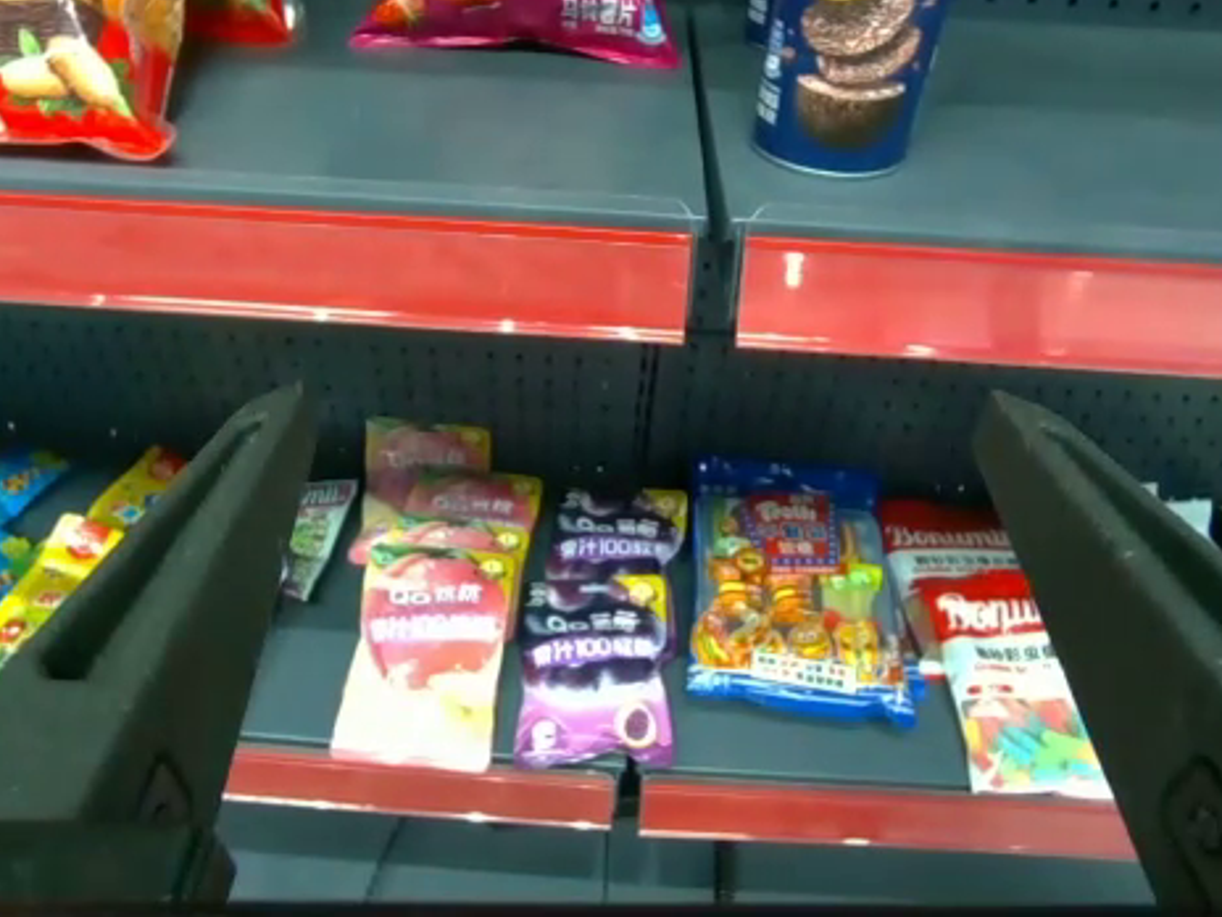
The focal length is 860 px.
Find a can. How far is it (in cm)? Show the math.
Pixel: (854, 17)
Edges: (766, 52), (925, 77)
Apparent span = √((925 - 766)² + (77 - 52)²) = 161 px
Real span ≈ 6.1 cm
Distance = focal length × real span / apparent span = 860 × 6.1 / 161 = 32.6 cm
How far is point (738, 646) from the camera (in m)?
0.626
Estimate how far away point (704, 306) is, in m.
0.320
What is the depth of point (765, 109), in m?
0.351
